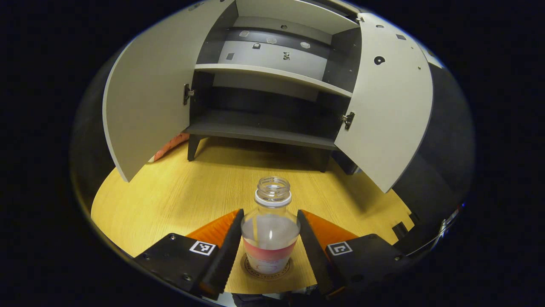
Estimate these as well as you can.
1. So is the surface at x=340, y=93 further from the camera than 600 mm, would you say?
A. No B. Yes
A.
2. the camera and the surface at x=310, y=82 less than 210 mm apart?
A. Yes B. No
B.
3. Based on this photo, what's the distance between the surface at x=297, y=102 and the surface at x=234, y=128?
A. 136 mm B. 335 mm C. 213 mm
B.
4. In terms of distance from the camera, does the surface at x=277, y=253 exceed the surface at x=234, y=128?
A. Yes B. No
B.
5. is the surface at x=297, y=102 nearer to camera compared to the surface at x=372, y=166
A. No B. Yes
A.
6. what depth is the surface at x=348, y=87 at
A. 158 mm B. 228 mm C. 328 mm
C.
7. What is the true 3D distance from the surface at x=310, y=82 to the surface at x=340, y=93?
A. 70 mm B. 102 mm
B.
